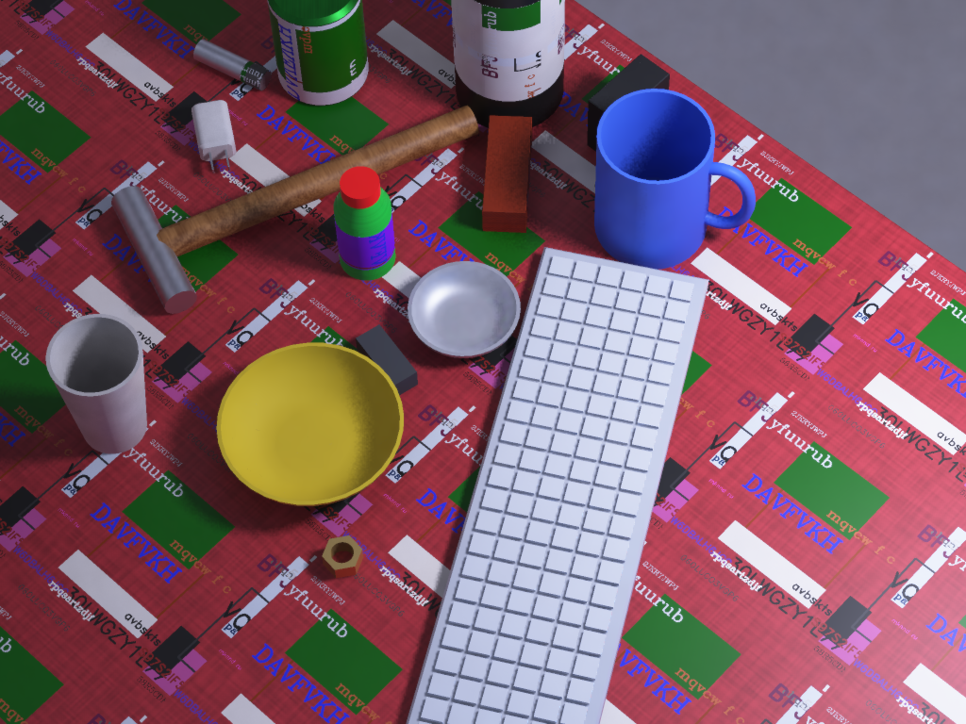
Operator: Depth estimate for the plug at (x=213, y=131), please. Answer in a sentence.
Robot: Relative to the camera, the plug at (x=213, y=131) sits at a depth of 2.04 metres.
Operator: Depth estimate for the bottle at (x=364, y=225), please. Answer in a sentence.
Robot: Relative to the camera, the bottle at (x=364, y=225) sits at a depth of 1.93 metres.
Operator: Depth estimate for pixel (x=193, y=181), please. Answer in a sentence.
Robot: Relative to the camera, pixel (x=193, y=181) sits at a depth of 2.04 metres.
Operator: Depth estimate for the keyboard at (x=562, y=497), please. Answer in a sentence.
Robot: Relative to the camera, the keyboard at (x=562, y=497) sits at a depth of 1.87 metres.
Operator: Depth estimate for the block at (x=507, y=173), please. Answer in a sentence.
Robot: Relative to the camera, the block at (x=507, y=173) sits at a depth of 2.00 metres.
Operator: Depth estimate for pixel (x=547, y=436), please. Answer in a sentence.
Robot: Relative to the camera, pixel (x=547, y=436) sits at a depth of 1.89 metres.
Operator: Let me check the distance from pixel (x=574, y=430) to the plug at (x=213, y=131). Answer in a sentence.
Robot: Measured in 3D, the distance from pixel (x=574, y=430) to the plug at (x=213, y=131) is 0.39 metres.
